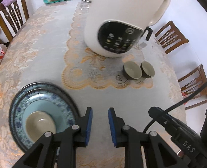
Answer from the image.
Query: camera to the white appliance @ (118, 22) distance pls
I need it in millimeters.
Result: ~152 mm.
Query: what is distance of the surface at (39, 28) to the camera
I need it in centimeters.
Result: ~24.5 cm.
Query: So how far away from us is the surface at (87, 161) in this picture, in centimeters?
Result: ~14.5 cm.
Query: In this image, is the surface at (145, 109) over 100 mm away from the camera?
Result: Yes.
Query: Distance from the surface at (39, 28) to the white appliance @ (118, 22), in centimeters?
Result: ~31.5 cm.
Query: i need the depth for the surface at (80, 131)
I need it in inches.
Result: ~2.9 in.
